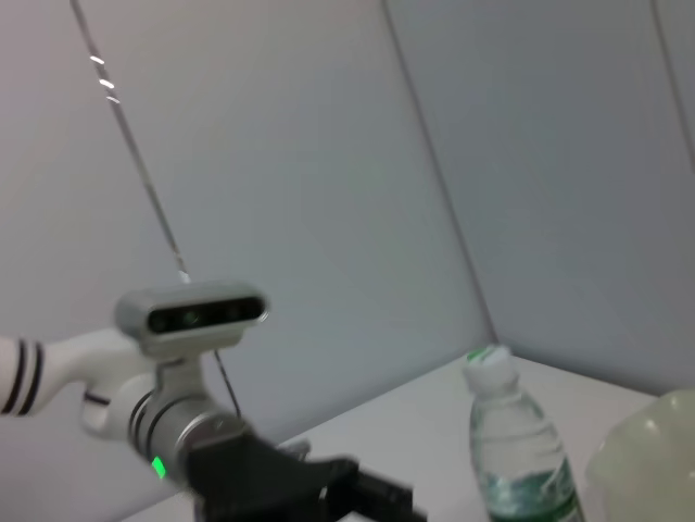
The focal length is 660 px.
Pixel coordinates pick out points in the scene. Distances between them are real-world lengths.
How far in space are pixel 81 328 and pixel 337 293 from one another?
31.6cm

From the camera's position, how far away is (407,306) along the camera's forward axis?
917mm

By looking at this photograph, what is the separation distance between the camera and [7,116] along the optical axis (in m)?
0.71

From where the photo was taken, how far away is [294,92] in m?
0.84

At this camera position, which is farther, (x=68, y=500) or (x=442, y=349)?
(x=442, y=349)

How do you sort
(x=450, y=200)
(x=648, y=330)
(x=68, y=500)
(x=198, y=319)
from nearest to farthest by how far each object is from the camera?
1. (x=198, y=319)
2. (x=648, y=330)
3. (x=68, y=500)
4. (x=450, y=200)

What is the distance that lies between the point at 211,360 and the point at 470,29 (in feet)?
1.65

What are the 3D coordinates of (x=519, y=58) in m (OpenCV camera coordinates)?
(0.168, -0.209, 0.677)

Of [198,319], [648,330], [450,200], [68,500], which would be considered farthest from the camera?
[450,200]

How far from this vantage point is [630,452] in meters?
0.50

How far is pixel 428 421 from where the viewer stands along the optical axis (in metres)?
0.77

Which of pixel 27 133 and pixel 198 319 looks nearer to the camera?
pixel 198 319

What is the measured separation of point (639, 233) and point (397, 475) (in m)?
0.33

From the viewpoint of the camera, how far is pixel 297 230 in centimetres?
85.4

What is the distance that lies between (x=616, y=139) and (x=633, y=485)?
0.30 meters

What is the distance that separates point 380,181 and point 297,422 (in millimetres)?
343

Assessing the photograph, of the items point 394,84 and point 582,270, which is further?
point 394,84

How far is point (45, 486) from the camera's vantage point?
75.8 cm

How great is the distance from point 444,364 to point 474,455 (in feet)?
1.72

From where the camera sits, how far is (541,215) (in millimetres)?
739

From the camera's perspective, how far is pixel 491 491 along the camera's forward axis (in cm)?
41.0

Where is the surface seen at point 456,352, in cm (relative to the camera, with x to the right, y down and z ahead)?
(14.7, 13.0, 94.8)

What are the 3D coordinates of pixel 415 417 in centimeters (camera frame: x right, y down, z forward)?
(7.3, 18.7, 79.8)
